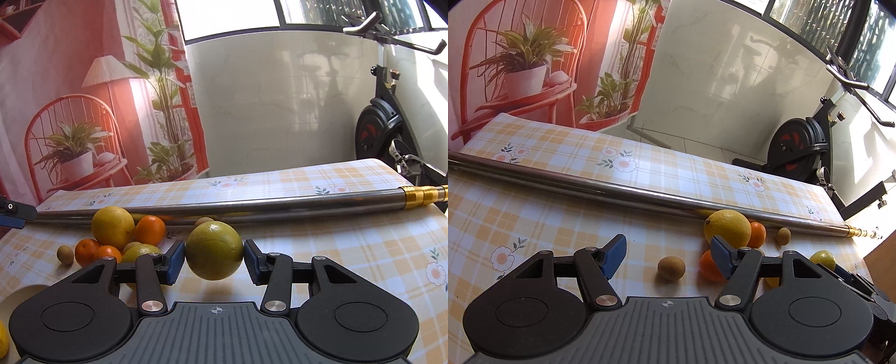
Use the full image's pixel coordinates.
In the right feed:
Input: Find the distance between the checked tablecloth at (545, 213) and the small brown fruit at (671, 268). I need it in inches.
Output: 6.4in.
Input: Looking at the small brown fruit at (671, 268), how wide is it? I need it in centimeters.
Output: 3.0cm.
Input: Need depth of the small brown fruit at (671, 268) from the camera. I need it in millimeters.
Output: 205mm.
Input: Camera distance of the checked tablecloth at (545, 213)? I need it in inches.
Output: 8.8in.
